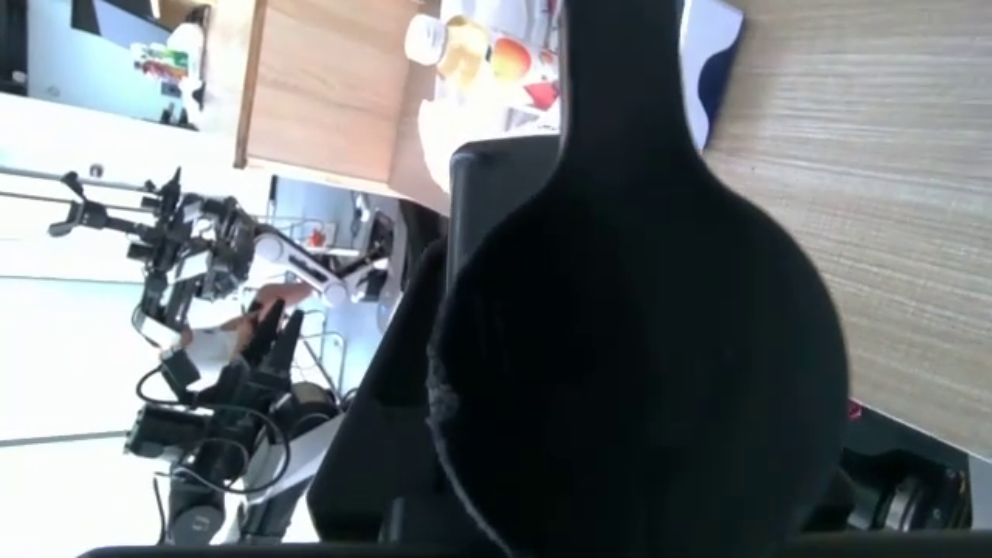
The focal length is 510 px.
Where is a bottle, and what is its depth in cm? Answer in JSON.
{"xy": [501, 70], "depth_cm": 47.3}
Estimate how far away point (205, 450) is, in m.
0.548
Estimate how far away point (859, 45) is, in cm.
31.0
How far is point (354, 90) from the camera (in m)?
0.872
